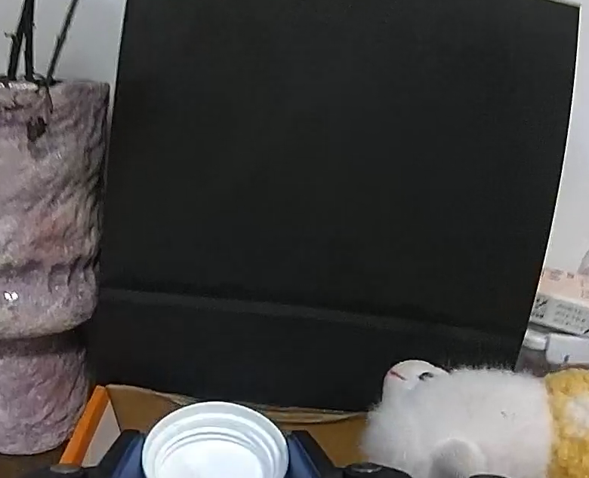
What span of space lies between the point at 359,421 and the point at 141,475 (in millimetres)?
216

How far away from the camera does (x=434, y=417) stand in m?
0.169

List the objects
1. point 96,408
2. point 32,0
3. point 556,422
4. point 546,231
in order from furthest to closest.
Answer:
point 546,231, point 96,408, point 32,0, point 556,422

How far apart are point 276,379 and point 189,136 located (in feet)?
0.471

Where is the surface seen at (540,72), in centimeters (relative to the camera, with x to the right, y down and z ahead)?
(13.5, -9.3, 27.9)

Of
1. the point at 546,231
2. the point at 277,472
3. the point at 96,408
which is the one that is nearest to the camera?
the point at 277,472

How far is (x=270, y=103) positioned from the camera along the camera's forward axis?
0.934 feet

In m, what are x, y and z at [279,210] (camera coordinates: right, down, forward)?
(-0.008, -0.015, 0.296)

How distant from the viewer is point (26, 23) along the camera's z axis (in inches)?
9.59

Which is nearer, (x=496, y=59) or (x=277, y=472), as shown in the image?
(x=277, y=472)

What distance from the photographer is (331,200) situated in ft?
0.976

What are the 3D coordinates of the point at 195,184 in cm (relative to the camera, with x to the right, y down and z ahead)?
(-5.1, -2.9, 29.0)

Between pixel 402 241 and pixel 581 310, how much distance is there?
13.5cm

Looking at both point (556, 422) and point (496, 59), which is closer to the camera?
point (556, 422)

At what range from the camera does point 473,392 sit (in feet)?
0.579

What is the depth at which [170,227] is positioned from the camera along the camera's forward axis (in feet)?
0.961

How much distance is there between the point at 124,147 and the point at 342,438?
204 millimetres

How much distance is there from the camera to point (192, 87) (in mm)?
279

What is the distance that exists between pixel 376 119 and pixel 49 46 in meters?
0.241

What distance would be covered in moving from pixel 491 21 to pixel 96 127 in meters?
0.223

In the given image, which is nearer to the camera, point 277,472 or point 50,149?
point 277,472

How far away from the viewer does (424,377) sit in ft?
0.619

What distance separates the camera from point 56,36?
1.187 ft
